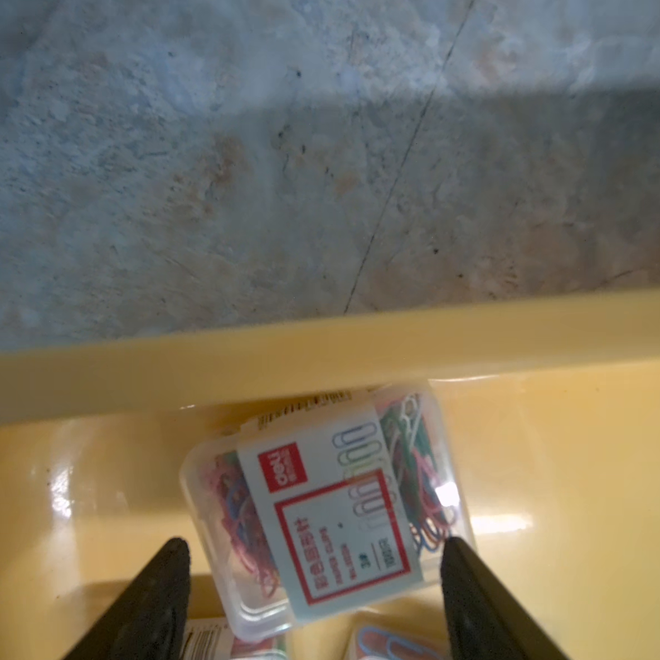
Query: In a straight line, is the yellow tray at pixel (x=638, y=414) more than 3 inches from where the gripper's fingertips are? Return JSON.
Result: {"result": true}
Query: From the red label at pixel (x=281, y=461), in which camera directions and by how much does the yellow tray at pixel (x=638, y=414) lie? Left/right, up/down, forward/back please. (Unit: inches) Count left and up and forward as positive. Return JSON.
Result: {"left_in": -4.4, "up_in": 0.2, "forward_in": 1.0}
